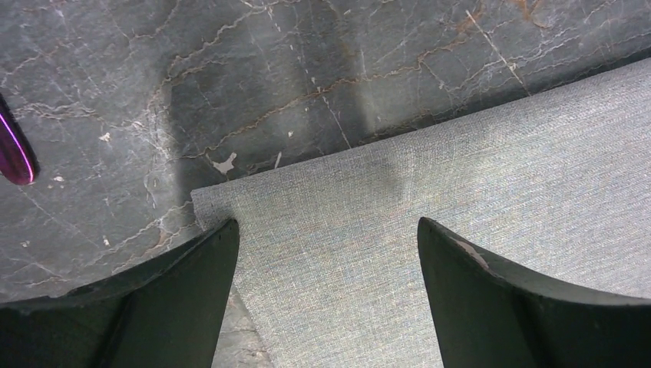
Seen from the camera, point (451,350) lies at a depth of 109 mm.
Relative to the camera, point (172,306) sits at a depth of 87 mm.
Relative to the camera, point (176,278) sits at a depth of 89 mm.
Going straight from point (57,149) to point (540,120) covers 218 mm.
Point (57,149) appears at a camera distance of 128 mm.
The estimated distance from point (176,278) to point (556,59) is 184 mm.
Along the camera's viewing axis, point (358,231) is 171 mm out.
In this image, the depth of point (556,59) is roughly 156 mm.
